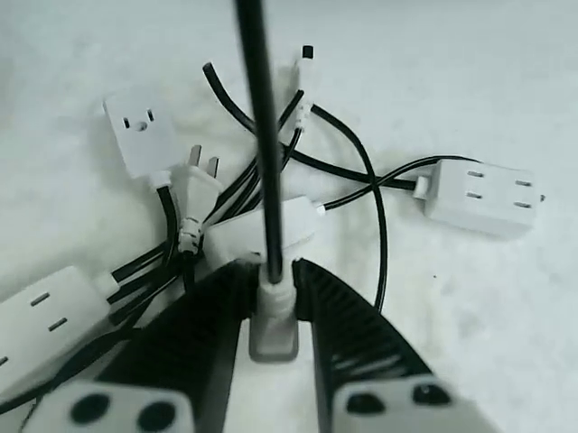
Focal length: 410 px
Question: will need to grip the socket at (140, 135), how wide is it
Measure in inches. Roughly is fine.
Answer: 1 inch

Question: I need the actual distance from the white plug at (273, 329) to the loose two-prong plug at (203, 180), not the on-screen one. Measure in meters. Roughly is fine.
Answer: 0.10 meters

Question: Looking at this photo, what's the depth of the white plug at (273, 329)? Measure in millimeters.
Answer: 121 millimeters

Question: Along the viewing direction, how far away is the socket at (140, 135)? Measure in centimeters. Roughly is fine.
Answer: 20 centimeters

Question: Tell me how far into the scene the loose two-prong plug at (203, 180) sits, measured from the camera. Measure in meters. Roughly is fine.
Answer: 0.20 meters

